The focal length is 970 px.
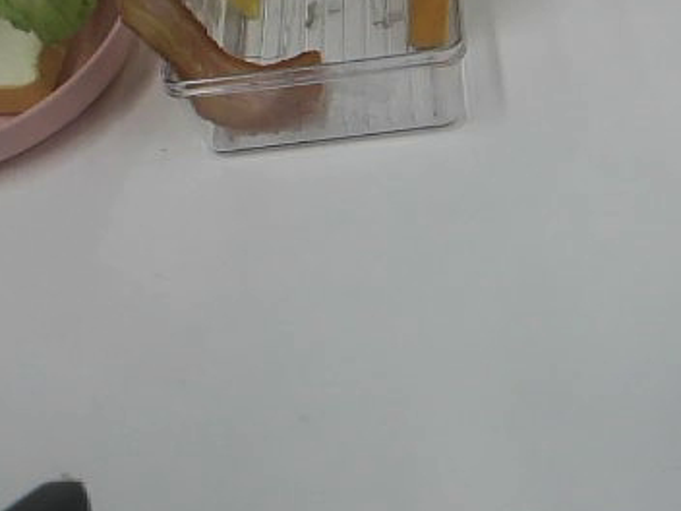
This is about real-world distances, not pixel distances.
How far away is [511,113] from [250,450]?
0.195m

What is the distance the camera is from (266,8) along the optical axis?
20.45 inches

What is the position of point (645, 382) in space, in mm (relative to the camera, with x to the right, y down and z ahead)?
(113, 47, 351)

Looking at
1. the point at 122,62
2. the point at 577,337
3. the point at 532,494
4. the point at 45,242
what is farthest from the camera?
the point at 122,62

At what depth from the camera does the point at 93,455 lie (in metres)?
0.378

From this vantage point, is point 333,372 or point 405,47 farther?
point 405,47

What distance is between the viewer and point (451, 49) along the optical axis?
1.328 ft

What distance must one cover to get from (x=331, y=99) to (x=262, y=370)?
0.413ft

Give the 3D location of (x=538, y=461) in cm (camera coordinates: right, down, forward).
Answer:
(7.1, 7.4, 34.1)

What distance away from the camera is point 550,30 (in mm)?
471

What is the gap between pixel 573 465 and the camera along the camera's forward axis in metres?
0.338

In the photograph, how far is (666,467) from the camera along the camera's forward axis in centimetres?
33.1

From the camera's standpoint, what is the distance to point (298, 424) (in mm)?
369

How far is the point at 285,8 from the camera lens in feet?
1.696

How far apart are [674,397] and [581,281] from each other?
0.061 meters

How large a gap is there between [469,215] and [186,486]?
0.526 ft

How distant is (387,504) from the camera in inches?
13.52

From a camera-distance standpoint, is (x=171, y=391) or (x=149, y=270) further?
(x=149, y=270)

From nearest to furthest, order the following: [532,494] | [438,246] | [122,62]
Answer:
[532,494] < [438,246] < [122,62]

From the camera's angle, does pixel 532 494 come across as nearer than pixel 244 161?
Yes

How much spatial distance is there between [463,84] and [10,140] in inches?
8.27

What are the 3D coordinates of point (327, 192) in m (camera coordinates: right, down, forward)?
(-0.005, -0.028, 0.436)

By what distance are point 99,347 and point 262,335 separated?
68mm
